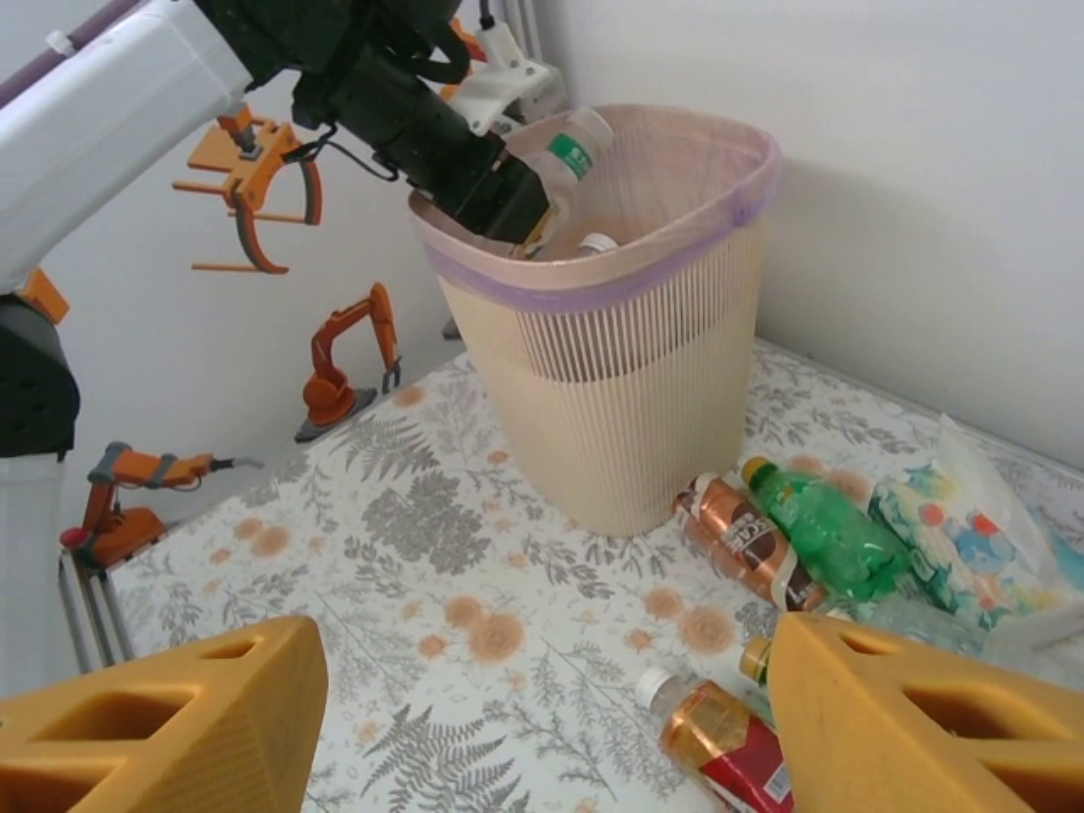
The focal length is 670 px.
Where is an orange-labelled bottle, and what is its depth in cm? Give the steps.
Pixel: (720, 737)
Endpoints: (691, 776), (747, 708)
Size in the image = sqrt((747 - 691)^2 + (776 - 708)^2) = 88 px
Real size: about 5.5 cm
Distance = focal length * real size / size in the image = 670 * 5.5 / 88 = 41.9 cm
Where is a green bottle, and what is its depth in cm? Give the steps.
Pixel: (830, 534)
Endpoints: (796, 551), (848, 498)
Size in the image = sqrt((848 - 796)^2 + (551 - 498)^2) = 74 px
Real size: about 6.0 cm
Distance = focal length * real size / size in the image = 670 * 6.0 / 74 = 54.3 cm
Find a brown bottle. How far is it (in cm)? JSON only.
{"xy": [737, 534], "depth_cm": 52.5}
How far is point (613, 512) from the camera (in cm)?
57.9
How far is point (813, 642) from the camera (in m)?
0.081
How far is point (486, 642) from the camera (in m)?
0.559
